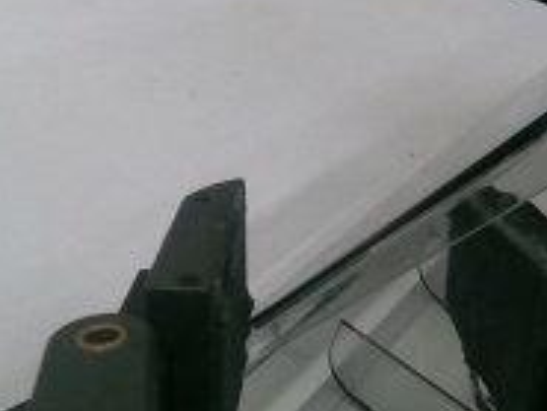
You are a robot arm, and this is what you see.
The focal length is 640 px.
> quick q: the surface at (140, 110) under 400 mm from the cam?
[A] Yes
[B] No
A
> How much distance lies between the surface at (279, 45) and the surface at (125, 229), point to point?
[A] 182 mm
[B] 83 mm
A
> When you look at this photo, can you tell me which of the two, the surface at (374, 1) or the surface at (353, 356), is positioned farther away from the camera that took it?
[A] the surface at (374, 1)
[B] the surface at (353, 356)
A
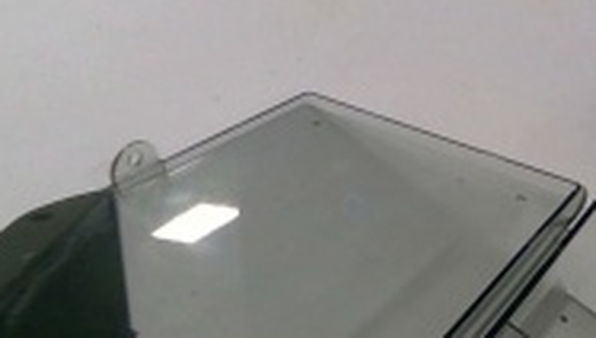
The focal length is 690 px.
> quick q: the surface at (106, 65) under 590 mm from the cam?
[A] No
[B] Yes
B
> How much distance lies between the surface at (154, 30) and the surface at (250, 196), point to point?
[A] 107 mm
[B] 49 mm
A
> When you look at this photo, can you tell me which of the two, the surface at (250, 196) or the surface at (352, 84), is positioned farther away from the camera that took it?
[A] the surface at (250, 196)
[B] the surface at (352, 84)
B
